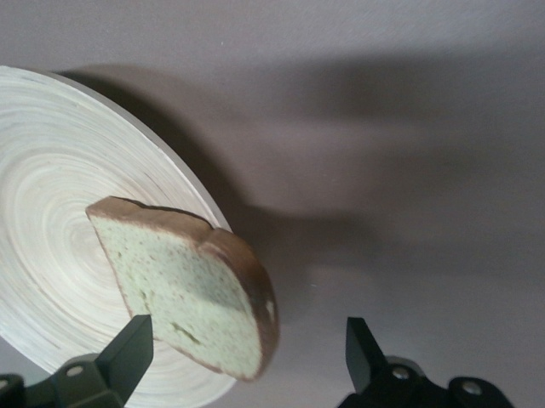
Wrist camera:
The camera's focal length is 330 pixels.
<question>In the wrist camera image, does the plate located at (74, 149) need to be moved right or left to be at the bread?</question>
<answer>right</answer>
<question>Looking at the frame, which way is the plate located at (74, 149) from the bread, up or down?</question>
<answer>up</answer>
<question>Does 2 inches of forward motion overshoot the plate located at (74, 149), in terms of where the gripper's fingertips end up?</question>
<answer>no</answer>
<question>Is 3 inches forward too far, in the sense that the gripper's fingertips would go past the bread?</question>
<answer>yes</answer>
